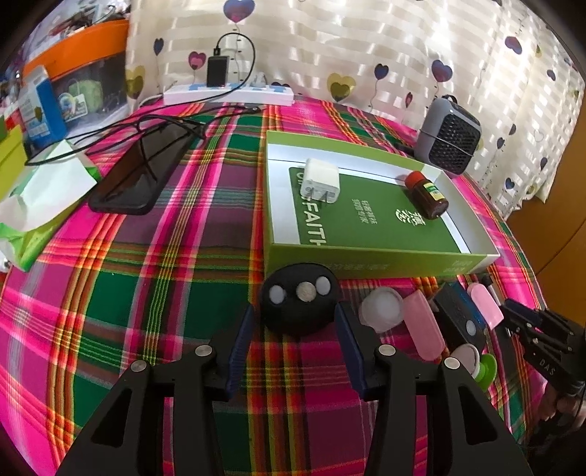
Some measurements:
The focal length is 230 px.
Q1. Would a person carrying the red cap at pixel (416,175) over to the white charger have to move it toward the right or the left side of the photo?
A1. Left.

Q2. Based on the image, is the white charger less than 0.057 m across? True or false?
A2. True.

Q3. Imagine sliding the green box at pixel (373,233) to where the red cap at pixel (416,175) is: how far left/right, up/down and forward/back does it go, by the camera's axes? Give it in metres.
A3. 0.073 m to the right / 0.071 m up / 0.038 m forward.

